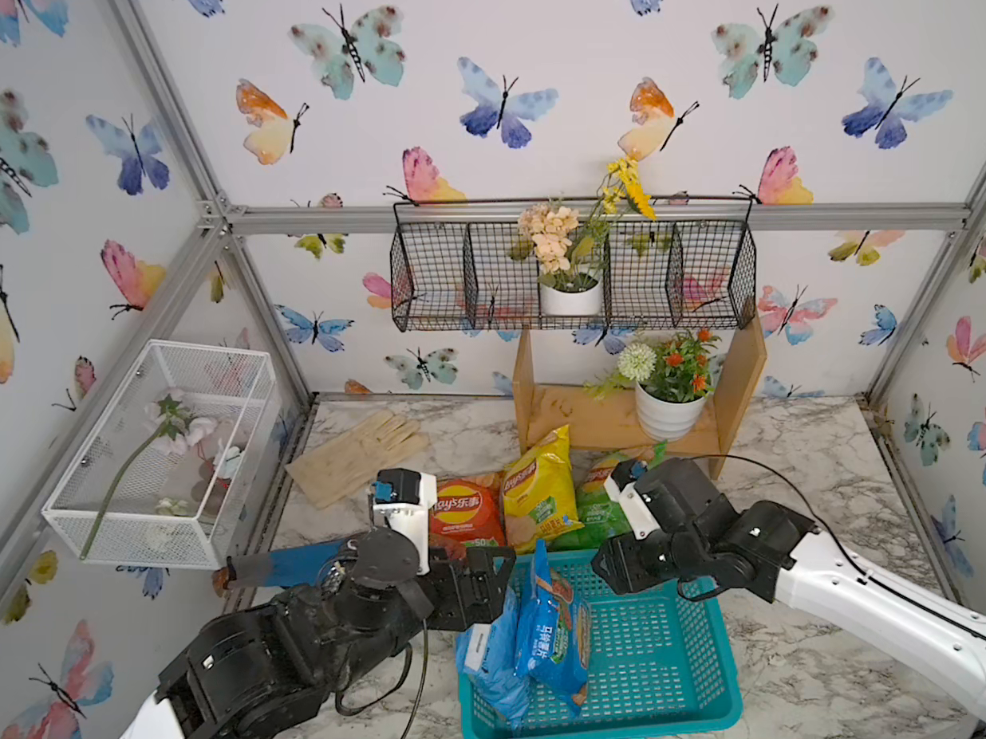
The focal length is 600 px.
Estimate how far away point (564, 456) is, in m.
1.013
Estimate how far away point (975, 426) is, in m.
0.979
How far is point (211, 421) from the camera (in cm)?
76.6
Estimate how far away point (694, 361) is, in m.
0.969
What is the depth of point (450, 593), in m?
0.515
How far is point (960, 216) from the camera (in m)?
0.952
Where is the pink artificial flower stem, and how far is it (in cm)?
(176, 427), 76.1 cm
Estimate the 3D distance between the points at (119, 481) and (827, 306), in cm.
110.5
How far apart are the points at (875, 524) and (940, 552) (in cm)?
13.4
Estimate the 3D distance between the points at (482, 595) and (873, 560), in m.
0.758
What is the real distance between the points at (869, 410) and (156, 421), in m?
1.254
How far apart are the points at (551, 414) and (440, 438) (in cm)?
22.9
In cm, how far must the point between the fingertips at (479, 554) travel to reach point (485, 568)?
9.7
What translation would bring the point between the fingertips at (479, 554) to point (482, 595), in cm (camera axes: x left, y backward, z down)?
-1.6, 9.4, 2.0
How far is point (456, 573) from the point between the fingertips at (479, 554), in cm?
11.0
